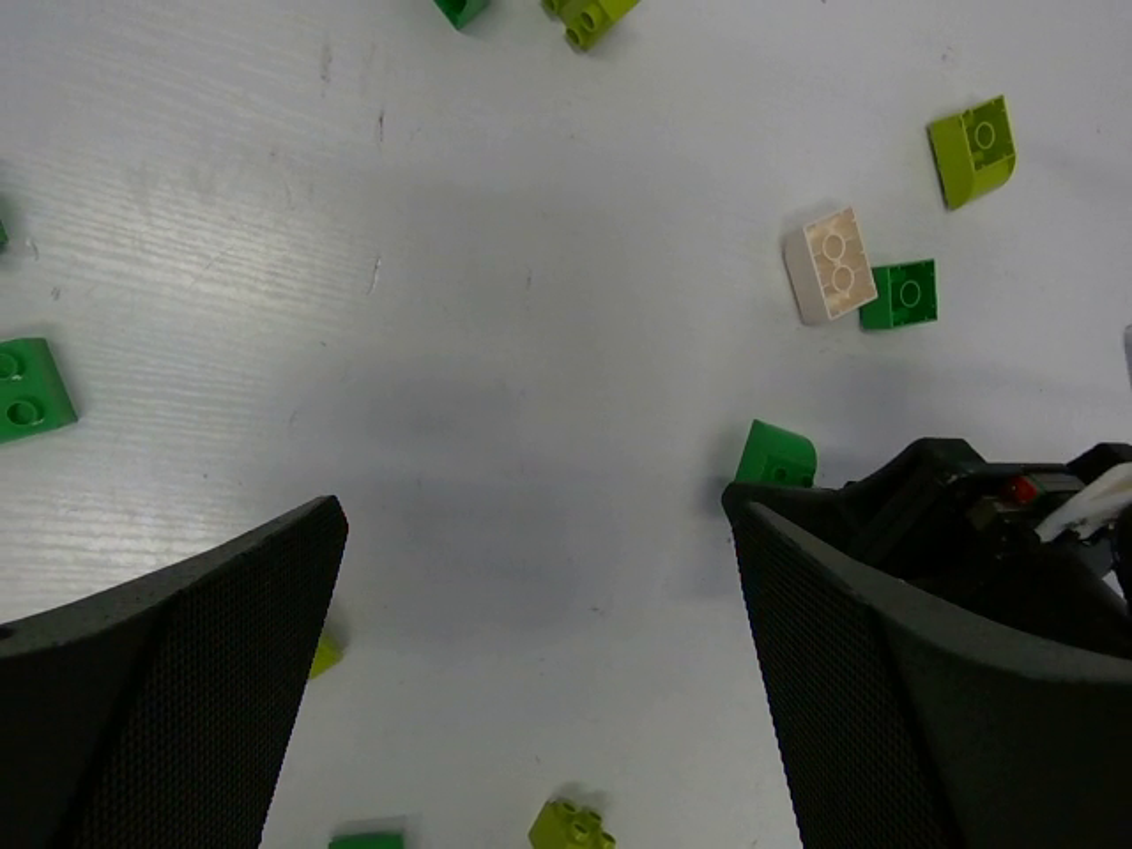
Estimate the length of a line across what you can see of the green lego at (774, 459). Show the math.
Actual size ≈ 3.7 cm
Edges: (743, 449), (815, 473)
Apparent size = √((815 - 743)² + (473 - 449)²) = 76 px
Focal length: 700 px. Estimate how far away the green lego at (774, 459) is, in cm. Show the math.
Distance from the camera = focal length · actual size / apparent size = 700 · 3.7 / 76 = 34.1 cm
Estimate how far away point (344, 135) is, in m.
0.27
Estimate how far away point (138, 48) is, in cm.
24.0
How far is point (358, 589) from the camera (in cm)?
28.9
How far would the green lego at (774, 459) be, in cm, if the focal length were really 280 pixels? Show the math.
Distance from the camera = focal length · actual size / apparent size = 280 · 3.7 / 76 = 13.6 cm
